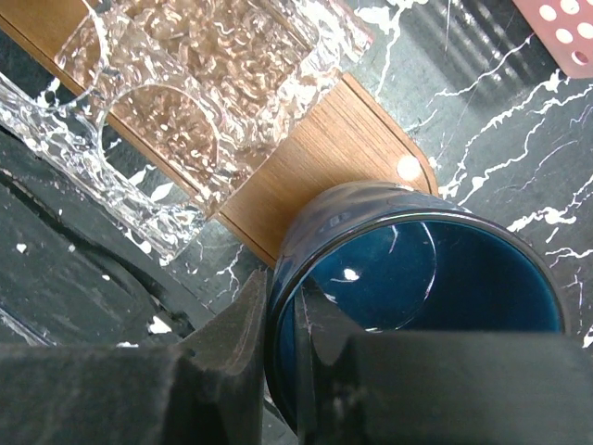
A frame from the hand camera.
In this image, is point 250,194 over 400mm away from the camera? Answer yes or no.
no
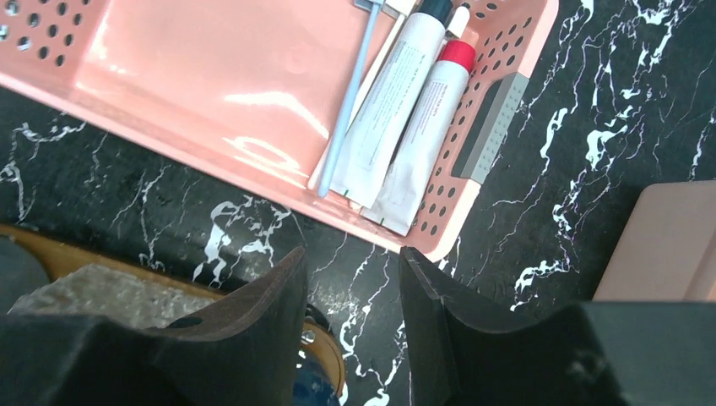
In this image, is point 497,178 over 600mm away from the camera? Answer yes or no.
no
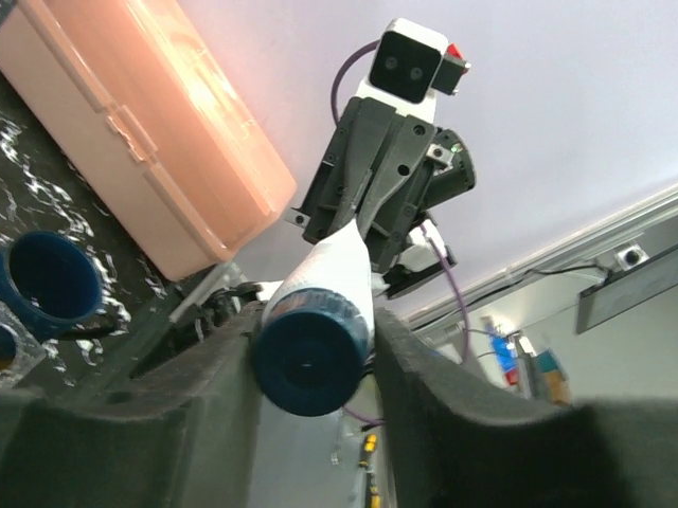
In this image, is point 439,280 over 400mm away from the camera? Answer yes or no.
yes
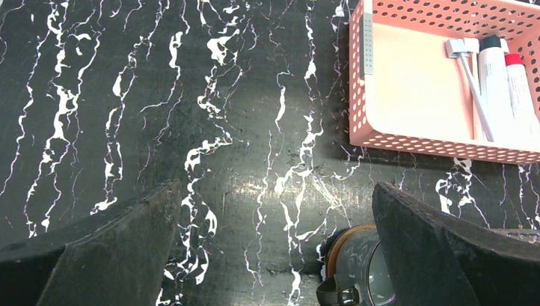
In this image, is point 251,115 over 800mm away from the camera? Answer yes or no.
no
